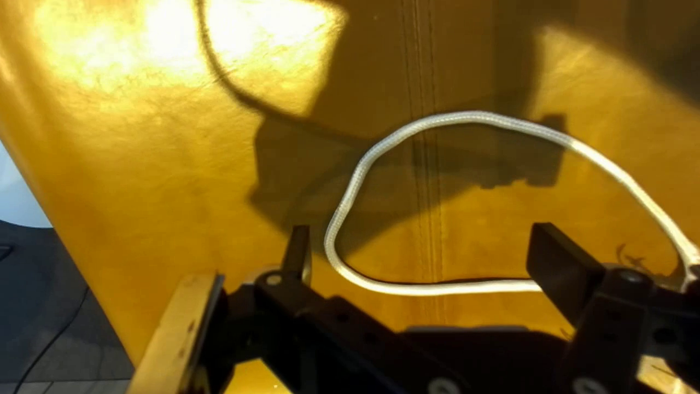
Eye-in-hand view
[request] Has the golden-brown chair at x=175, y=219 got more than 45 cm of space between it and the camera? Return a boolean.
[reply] false
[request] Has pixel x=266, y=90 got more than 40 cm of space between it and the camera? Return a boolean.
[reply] false
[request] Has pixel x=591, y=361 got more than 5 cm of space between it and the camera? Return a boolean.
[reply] true
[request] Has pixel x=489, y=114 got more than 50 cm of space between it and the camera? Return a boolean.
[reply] false
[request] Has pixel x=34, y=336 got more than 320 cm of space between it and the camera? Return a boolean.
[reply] false
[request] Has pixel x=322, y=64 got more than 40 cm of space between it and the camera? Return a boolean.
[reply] false
